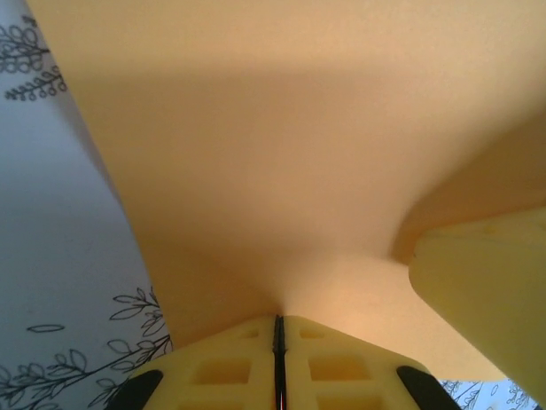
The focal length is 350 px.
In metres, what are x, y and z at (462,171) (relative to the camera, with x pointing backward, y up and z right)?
(-0.088, 0.009, 0.048)

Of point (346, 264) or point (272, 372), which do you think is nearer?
point (272, 372)

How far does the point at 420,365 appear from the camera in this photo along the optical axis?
6.5 centimetres

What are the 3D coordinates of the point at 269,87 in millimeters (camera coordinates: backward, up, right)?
(-70, 24, -1)

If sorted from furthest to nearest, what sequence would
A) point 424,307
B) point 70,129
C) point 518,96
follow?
point 424,307, point 518,96, point 70,129

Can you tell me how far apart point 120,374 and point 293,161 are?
60 mm

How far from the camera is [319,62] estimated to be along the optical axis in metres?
0.07

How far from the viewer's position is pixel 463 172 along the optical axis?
8.8cm

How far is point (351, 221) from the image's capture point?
8.6 cm

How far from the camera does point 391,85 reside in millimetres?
75

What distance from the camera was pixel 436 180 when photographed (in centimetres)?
8.7

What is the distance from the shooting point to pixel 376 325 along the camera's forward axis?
0.10 m

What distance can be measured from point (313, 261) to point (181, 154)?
0.04m

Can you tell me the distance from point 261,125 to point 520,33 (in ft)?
0.20

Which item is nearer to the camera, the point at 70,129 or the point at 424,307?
the point at 70,129

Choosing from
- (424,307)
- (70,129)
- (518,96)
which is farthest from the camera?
(424,307)

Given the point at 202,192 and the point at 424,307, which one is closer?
the point at 202,192

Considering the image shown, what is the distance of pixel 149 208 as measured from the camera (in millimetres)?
71

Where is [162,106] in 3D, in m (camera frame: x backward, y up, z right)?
(-0.066, 0.019, -0.021)

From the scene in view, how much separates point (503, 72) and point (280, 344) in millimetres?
80

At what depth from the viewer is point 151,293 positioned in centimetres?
7.6

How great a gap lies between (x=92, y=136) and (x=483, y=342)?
0.288 ft

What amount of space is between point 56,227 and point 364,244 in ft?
0.23
